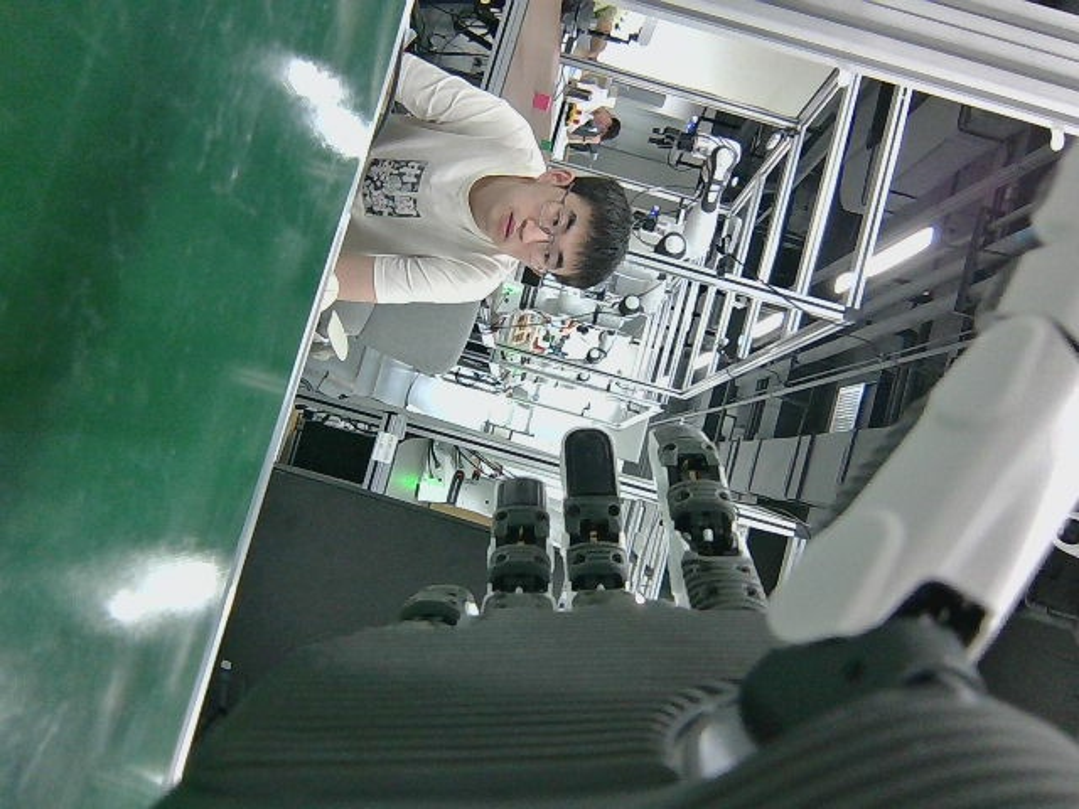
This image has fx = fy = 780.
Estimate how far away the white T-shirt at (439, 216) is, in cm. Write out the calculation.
Physical span ≈ 41.9 cm
Endpoints: (412, 300), (482, 91)
Apparent span = √((482 - 412)² + (300 - 91)²) = 220 px
Depth = focal length · physical span / apparent span = 780 · 41.9 / 220 = 148.6 cm
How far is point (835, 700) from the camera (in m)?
0.081
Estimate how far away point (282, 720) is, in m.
0.085
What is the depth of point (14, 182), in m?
0.111
